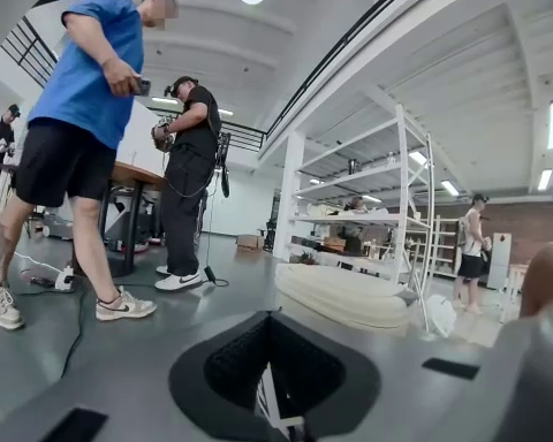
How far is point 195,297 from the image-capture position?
970mm

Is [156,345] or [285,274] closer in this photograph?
[285,274]

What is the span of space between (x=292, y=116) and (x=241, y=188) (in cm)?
338.7

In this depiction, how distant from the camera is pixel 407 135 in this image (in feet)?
4.62

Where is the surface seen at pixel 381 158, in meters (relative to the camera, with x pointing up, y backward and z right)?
(0.812, -2.014, 1.366)

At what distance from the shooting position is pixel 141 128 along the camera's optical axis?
268.5 cm

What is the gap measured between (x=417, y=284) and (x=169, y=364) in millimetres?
1806

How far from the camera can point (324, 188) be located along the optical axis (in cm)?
227.4

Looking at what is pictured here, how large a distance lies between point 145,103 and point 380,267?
9.59 metres

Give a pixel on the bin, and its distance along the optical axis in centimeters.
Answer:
(345, 296), 24.8 centimeters

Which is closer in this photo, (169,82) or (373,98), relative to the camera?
(373,98)

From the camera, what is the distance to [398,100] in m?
2.05

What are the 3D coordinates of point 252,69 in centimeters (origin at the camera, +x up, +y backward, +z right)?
(502.1, -466.4, -70.8)

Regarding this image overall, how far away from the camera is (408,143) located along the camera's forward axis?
154.2cm

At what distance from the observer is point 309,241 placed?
8.132ft

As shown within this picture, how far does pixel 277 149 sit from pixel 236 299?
11.736ft

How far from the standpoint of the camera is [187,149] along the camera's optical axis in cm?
103.8

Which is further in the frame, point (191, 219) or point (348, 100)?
point (348, 100)
